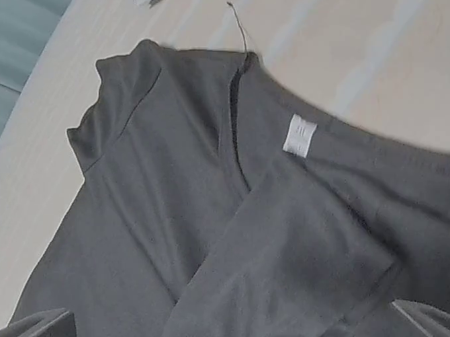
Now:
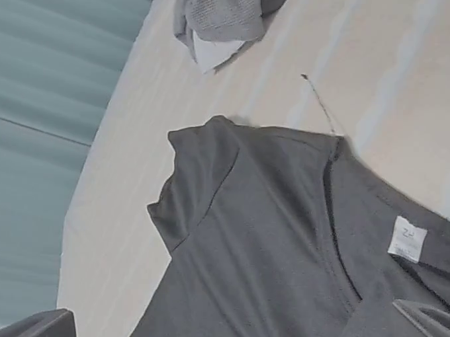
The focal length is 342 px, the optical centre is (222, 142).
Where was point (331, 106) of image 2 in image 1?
[248, 28]
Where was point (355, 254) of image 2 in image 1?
[251, 153]
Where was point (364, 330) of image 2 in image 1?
[252, 221]
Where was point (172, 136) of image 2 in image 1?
[100, 64]
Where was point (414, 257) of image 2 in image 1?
[304, 151]
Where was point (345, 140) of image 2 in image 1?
[255, 55]
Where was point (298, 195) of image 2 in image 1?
[207, 105]
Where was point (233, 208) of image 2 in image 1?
[147, 123]
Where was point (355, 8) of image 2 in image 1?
out of view
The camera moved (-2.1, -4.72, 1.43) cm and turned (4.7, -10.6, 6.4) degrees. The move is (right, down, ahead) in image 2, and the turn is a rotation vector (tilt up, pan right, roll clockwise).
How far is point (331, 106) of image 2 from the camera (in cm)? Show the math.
In image 1: (248, 28)
Lens distortion: small
Corrected for the turn = (248, 28) rotated by (-4.7, 10.6, -6.4) degrees = (300, 50)
Disparity in y = 50 - 106 = -56 px
Pixels from centre = 50 - 142 = -92 px
Depth = (focal length × move down - pixels from centre × move ahead) / disparity = (342 × (-4.72) - (-92) × 1.43) / (-56) = (-1614.24 - (-131.56)) / (-56) = -1482.68 / (-56) = 26.5 cm
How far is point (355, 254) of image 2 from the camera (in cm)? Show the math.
In image 1: (251, 153)
Lens distortion: too large to triangulate
Estimated depth ≈ 19.5 cm
